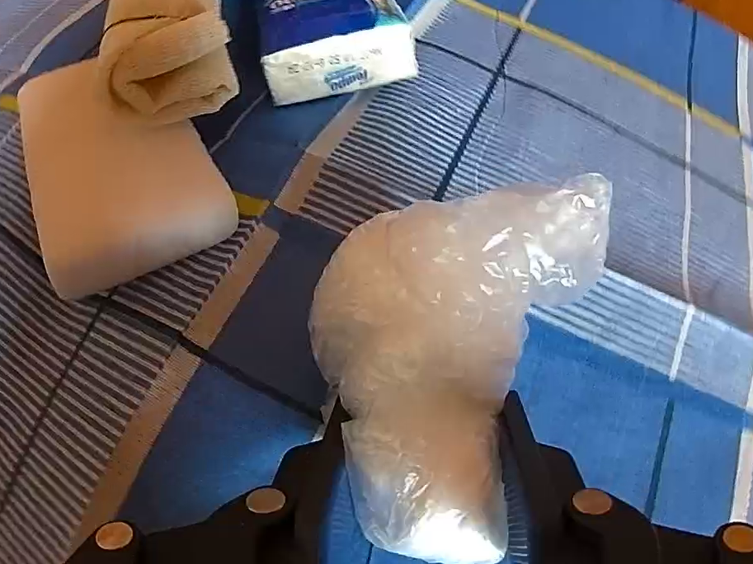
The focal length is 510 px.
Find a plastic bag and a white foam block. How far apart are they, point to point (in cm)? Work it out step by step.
Plastic bag: pixel (421, 302), depth ≈ 9.5 cm
White foam block: pixel (129, 194), depth ≈ 11.9 cm
Difference across the image ≈ 8.4 cm
Depth difference = 11.9 - 9.5 = 2.4 cm
Total distance = √(difference across the image² + depth difference²) = √(8.4² + 2.4²) = 8.7 cm
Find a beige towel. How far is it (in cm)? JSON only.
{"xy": [165, 63], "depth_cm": 12.1}
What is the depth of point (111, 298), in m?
0.13
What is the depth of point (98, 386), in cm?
11.4
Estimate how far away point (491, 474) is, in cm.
8.9
